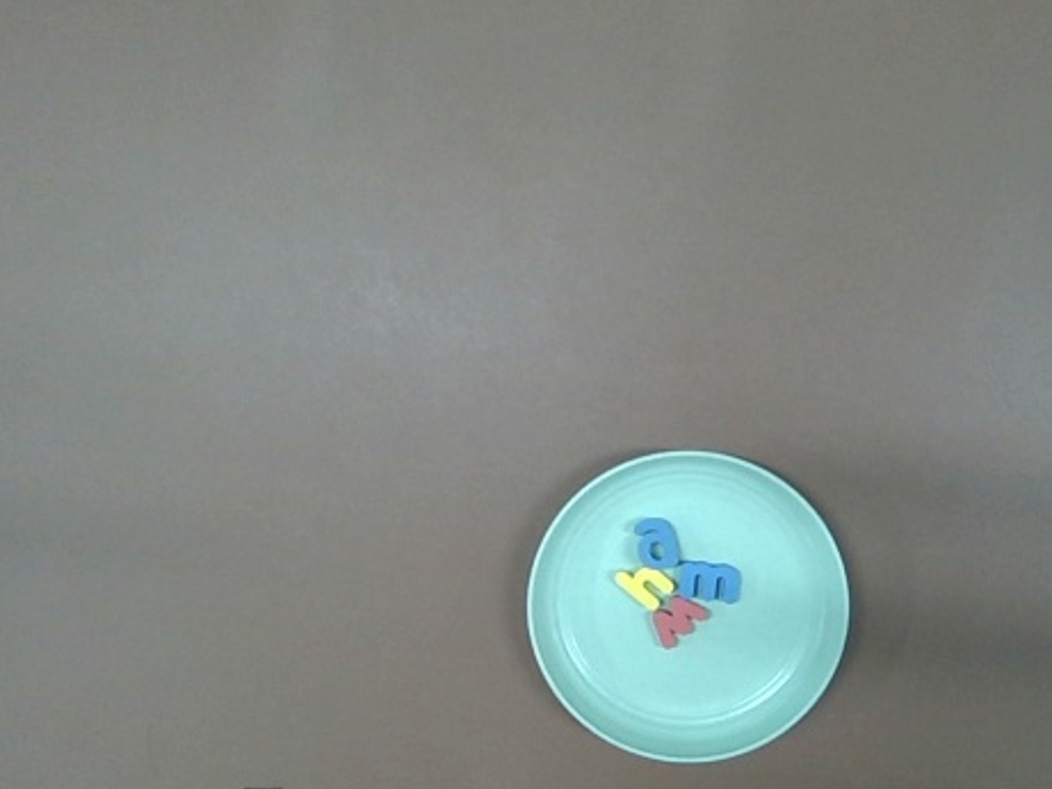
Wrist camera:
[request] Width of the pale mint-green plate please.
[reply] I'd say 20.2 cm.
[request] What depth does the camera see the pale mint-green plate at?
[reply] Looks like 57.2 cm.
